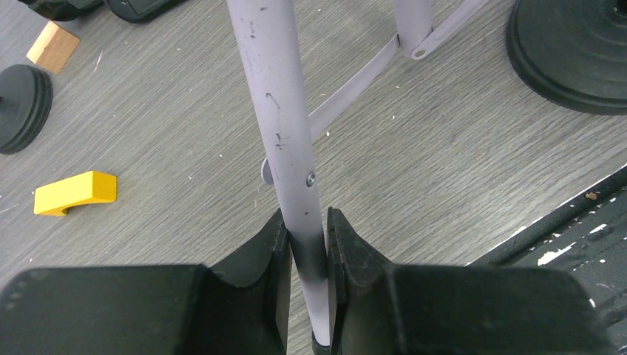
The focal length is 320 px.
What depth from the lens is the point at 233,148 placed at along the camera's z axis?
0.884 ft

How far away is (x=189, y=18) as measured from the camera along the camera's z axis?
322mm

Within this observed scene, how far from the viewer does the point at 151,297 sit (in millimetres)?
33

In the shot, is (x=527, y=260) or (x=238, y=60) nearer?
(x=527, y=260)

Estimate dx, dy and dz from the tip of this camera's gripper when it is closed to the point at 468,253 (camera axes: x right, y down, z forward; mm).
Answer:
(98, 28, 46)

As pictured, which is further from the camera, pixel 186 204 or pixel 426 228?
pixel 186 204

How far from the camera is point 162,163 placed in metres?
0.292

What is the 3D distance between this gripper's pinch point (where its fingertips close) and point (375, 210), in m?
0.084

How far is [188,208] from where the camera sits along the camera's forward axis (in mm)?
271

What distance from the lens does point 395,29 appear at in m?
0.244

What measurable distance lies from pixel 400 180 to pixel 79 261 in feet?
0.996

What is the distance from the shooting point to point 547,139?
0.635 ft

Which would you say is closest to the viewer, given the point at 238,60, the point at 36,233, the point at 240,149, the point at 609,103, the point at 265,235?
the point at 265,235

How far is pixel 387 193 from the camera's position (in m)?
0.219

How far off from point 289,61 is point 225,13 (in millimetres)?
275

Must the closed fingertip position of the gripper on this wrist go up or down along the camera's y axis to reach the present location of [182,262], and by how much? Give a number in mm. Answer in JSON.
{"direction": "down", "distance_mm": 53}

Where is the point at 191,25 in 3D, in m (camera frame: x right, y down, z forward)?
(-0.122, -0.154, 0.319)

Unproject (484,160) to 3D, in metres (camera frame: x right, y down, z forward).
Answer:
(0.109, -0.011, 0.203)

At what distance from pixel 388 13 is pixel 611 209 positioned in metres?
0.195

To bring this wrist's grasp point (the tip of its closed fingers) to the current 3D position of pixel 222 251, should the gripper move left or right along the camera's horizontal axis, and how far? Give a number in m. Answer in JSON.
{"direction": "left", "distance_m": 0.068}

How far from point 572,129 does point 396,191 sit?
0.361 ft

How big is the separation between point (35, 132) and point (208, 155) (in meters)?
0.243

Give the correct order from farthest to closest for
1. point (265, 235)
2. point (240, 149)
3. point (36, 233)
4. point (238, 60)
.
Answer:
point (36, 233)
point (238, 60)
point (240, 149)
point (265, 235)

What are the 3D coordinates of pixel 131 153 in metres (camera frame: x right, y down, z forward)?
(-0.176, -0.024, 0.308)

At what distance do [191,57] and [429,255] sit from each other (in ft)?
0.907

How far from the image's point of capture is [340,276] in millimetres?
92

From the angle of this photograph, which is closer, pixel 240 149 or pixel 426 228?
pixel 426 228
